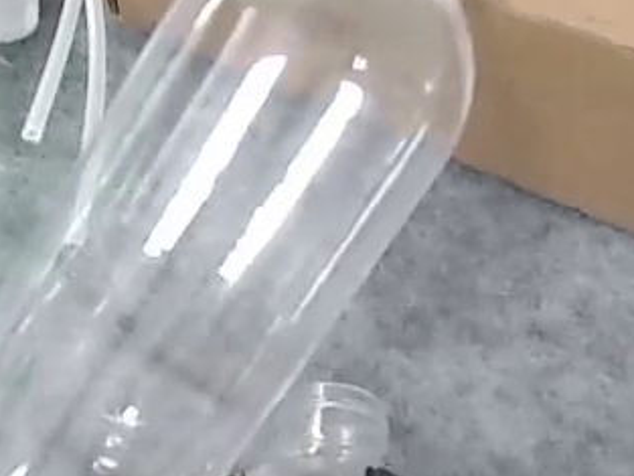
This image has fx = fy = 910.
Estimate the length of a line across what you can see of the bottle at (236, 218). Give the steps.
Actual size ≈ 5.9 cm
Edge pixels: (97, 135), (356, 291)
Size in the image = √((356 - 97)² + (291 - 135)²) = 302 px
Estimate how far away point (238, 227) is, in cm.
15.1
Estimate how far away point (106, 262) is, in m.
0.163
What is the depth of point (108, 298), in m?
0.161
